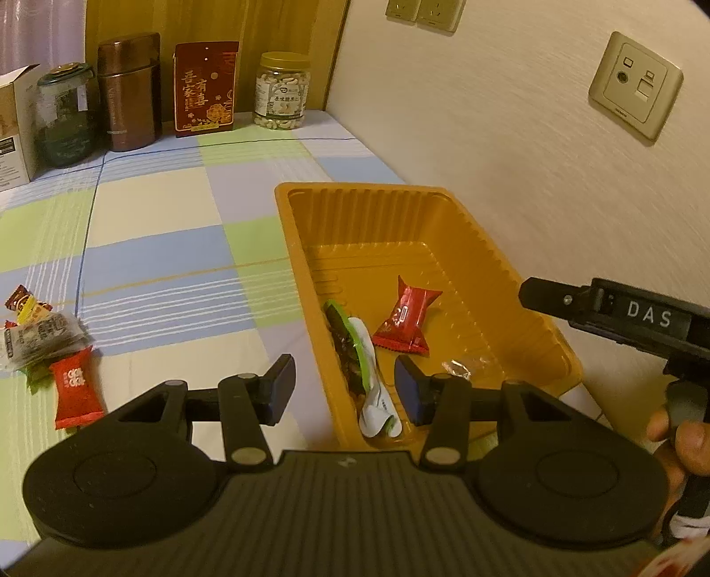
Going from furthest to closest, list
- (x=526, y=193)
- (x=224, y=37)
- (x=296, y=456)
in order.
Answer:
(x=224, y=37), (x=526, y=193), (x=296, y=456)

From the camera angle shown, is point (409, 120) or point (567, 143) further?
point (409, 120)

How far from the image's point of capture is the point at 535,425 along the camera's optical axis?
2.56 inches

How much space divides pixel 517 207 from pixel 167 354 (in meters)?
0.398

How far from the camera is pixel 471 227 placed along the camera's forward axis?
34.7 cm

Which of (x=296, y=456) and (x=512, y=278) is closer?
(x=296, y=456)

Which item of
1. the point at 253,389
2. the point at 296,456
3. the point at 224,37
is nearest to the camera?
the point at 296,456

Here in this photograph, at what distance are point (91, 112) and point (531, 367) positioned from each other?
0.701m

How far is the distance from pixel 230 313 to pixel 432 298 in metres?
0.182

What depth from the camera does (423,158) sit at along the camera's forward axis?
47.5cm

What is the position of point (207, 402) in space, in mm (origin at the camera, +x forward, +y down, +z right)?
(88, 36, -41)

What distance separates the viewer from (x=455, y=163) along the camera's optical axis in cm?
42.2

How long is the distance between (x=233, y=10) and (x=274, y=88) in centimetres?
18.9

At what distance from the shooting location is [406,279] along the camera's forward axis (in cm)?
36.1

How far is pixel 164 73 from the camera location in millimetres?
446

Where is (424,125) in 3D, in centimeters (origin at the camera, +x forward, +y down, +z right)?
(45.4, -23.5, 11.8)

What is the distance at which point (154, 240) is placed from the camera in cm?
32.6

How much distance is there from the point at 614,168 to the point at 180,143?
612 millimetres

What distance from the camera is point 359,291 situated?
33.3 cm

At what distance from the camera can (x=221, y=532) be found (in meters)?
0.039

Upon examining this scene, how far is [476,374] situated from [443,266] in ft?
0.460

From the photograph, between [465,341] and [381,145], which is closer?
[465,341]

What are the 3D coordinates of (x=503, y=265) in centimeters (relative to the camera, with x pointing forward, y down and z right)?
(30.8, -1.6, 15.9)
